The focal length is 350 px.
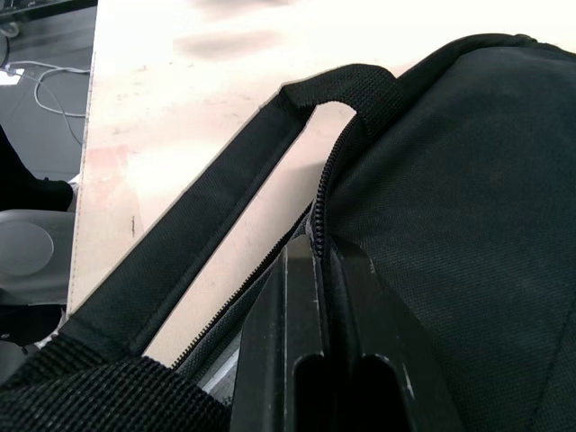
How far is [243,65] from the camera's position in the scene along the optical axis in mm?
228

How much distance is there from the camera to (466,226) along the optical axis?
10.6cm

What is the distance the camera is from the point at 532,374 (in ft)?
0.274

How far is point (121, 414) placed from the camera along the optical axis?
0.063 m

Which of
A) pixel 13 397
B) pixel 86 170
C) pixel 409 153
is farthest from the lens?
pixel 86 170

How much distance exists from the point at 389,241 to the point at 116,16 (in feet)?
0.950

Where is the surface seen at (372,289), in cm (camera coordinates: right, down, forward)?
(1.6, 1.4, 6.8)

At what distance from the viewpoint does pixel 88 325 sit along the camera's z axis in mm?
83

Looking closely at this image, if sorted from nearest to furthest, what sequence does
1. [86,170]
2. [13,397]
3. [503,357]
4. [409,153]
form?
[13,397]
[503,357]
[409,153]
[86,170]

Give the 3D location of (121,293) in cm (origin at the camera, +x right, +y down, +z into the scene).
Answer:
(-4.3, 2.0, 8.9)

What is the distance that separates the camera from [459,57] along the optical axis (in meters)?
0.166

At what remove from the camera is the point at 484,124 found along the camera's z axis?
0.126 metres

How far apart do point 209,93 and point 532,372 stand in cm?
21.0

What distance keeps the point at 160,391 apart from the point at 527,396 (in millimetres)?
82

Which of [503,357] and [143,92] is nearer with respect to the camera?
[503,357]

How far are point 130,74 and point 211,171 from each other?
171 mm

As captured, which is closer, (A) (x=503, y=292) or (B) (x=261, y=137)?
(A) (x=503, y=292)

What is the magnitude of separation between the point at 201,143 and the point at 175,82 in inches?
2.28

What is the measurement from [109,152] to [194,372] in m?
0.167

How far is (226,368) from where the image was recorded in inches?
3.65

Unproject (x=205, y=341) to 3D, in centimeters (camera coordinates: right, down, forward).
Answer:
(-2.3, 3.4, 9.7)

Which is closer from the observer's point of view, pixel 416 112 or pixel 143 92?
pixel 416 112

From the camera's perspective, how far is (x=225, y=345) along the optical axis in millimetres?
95
